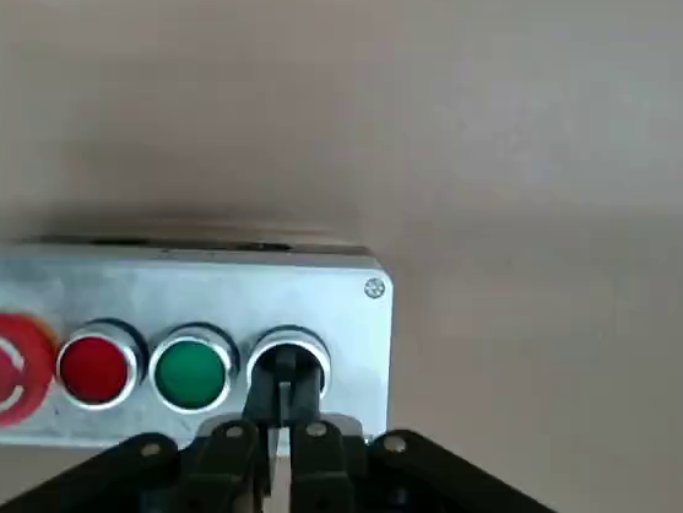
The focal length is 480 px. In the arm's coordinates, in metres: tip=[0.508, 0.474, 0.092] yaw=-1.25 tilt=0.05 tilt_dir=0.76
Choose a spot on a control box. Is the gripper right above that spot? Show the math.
Control box: pixel (157, 347)
Where the gripper would land: (303, 320)
Error right in the picture: about -0.044 m
Error up in the picture: about 0.013 m (as if seen from straight overhead; perspective puts the point's pixel below the landing spot)
Picture right, in the arm's axes = (cos(yaw), sin(yaw)) = (cos(-1.25), sin(-1.25)) = (0.315, -0.949)
Picture up, in the arm's axes = (-sin(yaw), cos(yaw)) = (0.949, 0.315)
Move = error right * picture right + error up * picture up = -0.044 * (0.315, -0.949) + 0.013 * (0.949, 0.315) = (-0.002, 0.046) m
Goal = tip + move = (0.508, 0.474) + (-0.002, 0.046) = (0.506, 0.520) m
Length of the move = sqrt((-0.002)^2 + 0.046^2) = 0.046 m
Lined up (within 0.02 m)? 0.046 >= 0.02, so no
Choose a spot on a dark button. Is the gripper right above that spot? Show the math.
Dark button: pixel (287, 363)
Where the gripper would land: (303, 320)
Error right in the picture: about 0.000 m
Error up in the picture: about 0.009 m (as if seen from straight overhead; perspective puts the point's pixel below the landing spot)
Picture right, in the arm's axes = (cos(yaw), sin(yaw)) = (cos(-1.25), sin(-1.25)) = (0.315, -0.949)
Picture up, in the arm's axes = (-sin(yaw), cos(yaw)) = (0.949, 0.315)
Move = error right * picture right + error up * picture up = 0.000 * (0.315, -0.949) + 0.009 * (0.949, 0.315) = (0.009, 0.003) m
Goal = tip + move = (0.508, 0.474) + (0.009, 0.003) = (0.517, 0.477) m
Length of the move = sqrt(0.009^2 + 0.003^2) = 0.009 m
Lined up (within 0.02 m)? 0.009 < 0.02, so yes
